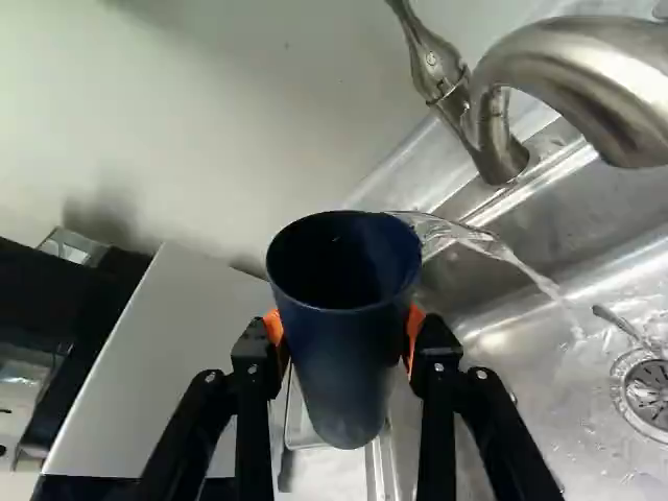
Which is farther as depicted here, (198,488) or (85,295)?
(85,295)

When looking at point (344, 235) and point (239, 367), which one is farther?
point (344, 235)

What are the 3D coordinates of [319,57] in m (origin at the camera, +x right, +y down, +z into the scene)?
(-0.030, -0.265, 0.321)

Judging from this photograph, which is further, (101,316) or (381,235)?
(101,316)

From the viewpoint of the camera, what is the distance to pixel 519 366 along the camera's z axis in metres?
0.41

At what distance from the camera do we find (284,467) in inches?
17.34

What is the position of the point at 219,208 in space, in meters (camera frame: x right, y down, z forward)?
(-0.246, -0.106, 0.495)

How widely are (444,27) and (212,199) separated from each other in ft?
1.48

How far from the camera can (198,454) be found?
3.87 inches

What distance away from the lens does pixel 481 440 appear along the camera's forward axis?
4.30 inches

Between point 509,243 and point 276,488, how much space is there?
561 millimetres

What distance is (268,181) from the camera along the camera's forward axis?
45.5 centimetres

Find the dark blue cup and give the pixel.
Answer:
(350, 314)

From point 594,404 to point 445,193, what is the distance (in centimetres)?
36.6

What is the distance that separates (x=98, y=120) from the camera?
36.8 centimetres

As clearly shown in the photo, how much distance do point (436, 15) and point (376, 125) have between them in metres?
0.14

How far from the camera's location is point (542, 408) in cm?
37.0

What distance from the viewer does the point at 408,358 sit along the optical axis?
0.489ft
